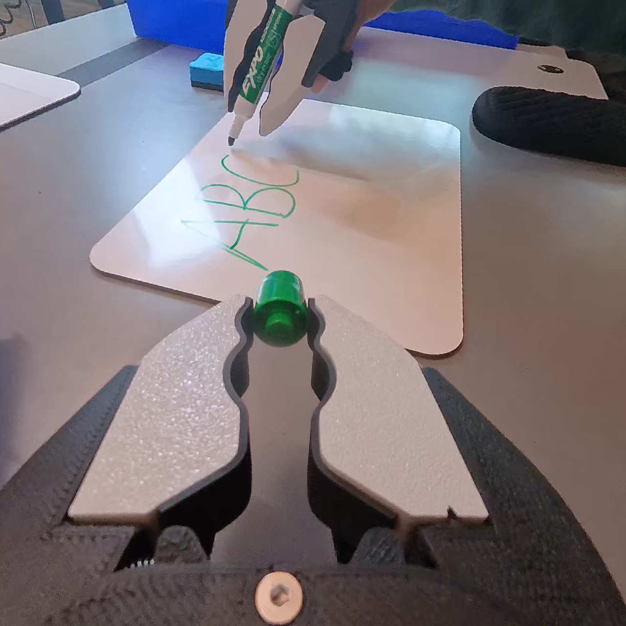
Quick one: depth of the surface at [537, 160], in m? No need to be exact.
Looks like 0.40 meters.

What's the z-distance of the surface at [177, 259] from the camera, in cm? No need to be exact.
About 25 centimeters from the camera.

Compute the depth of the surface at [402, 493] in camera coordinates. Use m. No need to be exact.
Somewhere near 0.07 meters.

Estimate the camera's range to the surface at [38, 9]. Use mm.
The camera is 2595 millimeters from the surface at [38, 9].

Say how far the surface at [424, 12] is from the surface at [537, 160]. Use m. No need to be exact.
I'd say 0.42 meters.

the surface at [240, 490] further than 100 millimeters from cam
no

